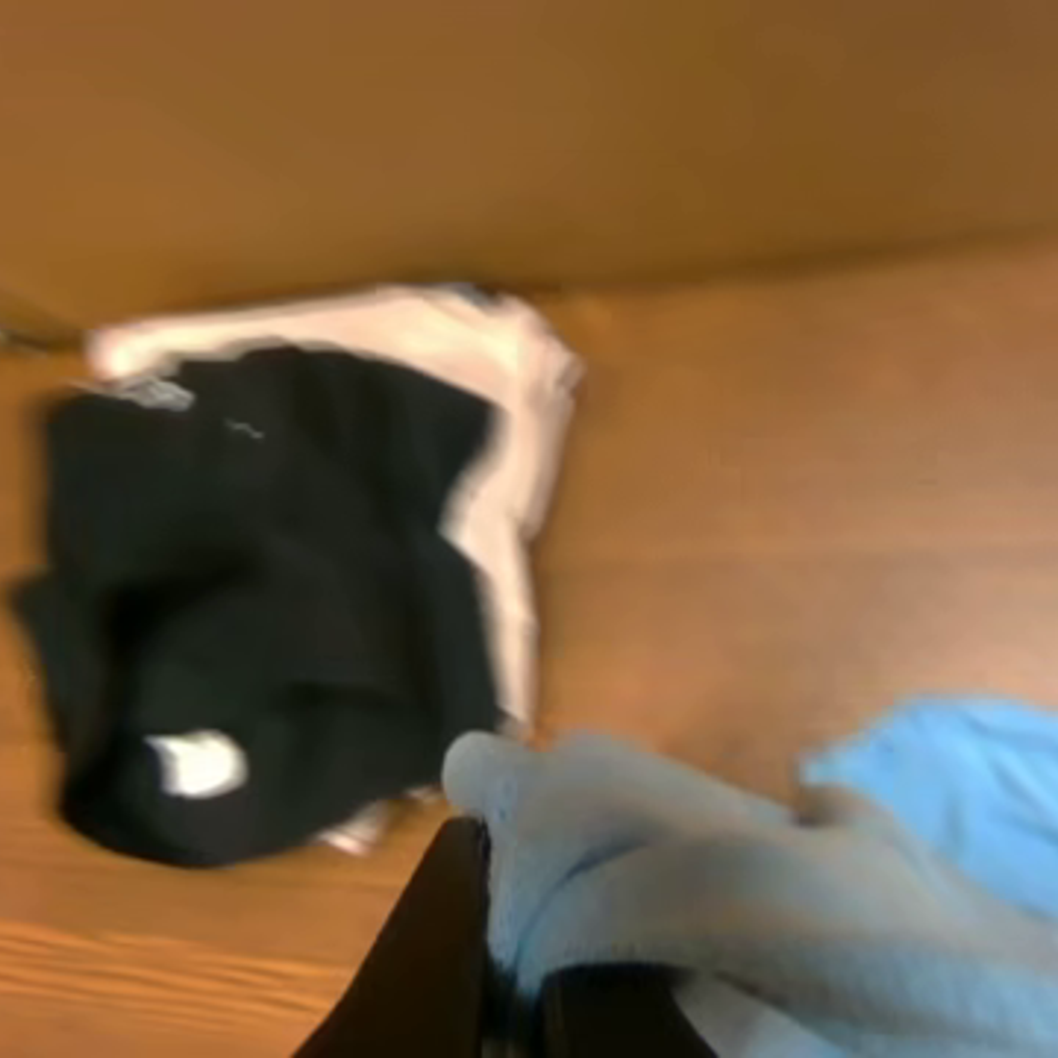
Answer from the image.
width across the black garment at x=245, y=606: 20.9 centimeters
